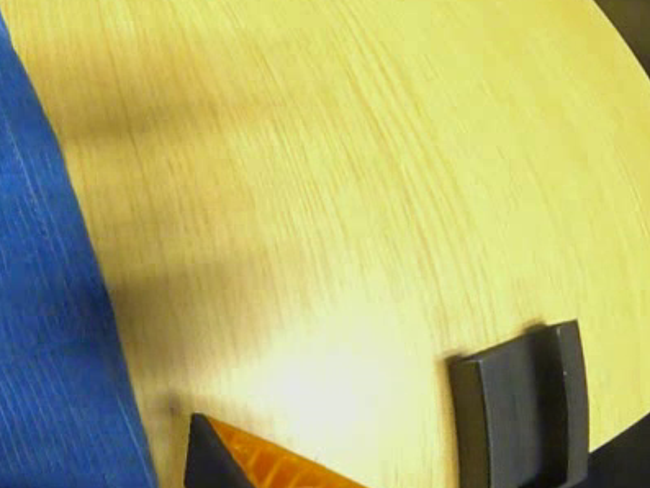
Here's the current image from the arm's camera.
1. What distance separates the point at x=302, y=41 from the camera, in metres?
0.204 m.
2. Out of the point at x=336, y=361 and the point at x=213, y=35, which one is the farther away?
The point at x=213, y=35.
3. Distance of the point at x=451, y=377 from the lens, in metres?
0.181 m.
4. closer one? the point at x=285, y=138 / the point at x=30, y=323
The point at x=30, y=323.
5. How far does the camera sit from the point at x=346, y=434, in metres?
0.163 m.
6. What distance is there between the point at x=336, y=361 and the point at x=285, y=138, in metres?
0.087 m.
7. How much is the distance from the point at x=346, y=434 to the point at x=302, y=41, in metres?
0.165 m.
